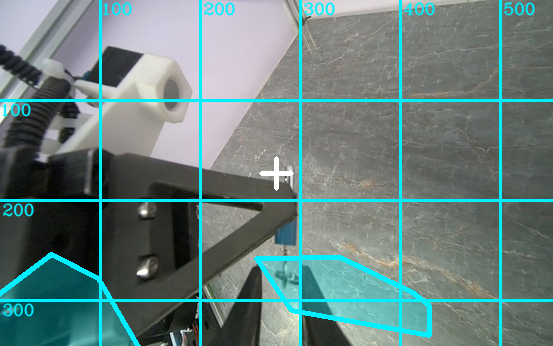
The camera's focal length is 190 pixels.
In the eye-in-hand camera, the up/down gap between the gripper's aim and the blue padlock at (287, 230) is 0.8 in up.
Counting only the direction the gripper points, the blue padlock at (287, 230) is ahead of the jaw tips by 0.4 in.
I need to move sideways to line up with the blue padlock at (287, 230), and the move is 0.2 in right.
